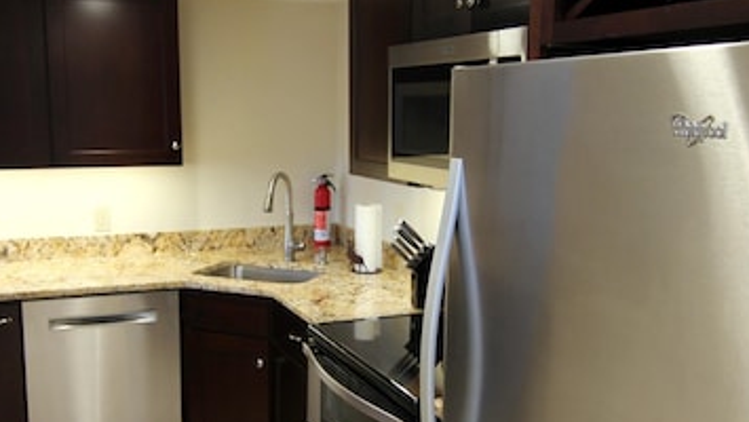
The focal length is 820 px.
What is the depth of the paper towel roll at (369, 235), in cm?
359.2
